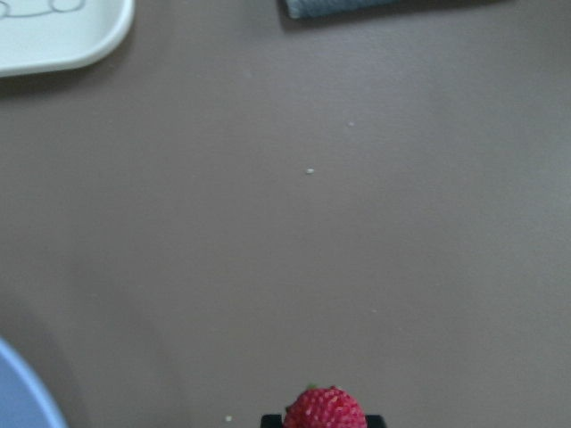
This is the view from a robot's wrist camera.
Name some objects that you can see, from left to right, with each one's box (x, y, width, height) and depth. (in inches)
- white plastic tray: [0, 0, 135, 77], 8.5 in
- blue bowl: [0, 337, 67, 91], 6.7 in

